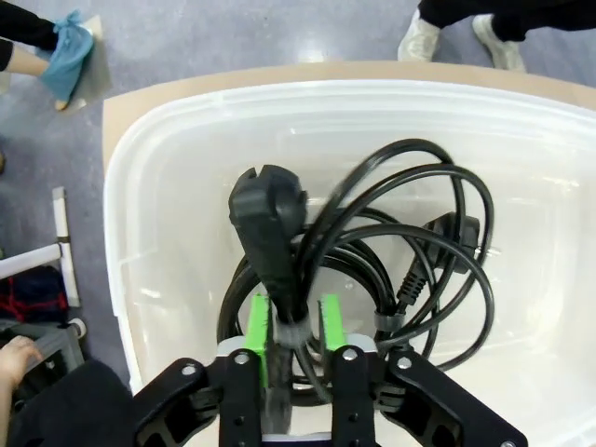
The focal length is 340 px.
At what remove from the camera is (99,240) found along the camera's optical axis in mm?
1189

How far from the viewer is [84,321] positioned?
1.257 meters

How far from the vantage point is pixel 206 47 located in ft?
3.461

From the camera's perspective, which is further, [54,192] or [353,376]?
[54,192]

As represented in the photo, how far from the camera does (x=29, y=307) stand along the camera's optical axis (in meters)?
1.104

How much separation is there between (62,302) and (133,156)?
1.470 metres

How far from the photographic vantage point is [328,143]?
18.2 centimetres

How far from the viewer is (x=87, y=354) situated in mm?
1287

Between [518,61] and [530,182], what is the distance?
1185 millimetres

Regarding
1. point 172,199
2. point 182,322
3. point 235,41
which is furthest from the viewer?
point 235,41

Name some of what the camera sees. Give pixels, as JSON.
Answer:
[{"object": "power cable", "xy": [419, 234]}]

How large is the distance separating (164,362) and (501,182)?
0.793 ft

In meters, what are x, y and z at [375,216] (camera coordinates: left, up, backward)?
(-0.047, 0.008, -0.196)

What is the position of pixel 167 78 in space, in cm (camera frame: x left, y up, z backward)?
(47.1, 54.9, -107.8)

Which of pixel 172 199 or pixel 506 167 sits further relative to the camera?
pixel 506 167

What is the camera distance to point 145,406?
8.0 centimetres

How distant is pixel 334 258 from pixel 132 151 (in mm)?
131

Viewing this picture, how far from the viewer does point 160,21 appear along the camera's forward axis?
104.9cm
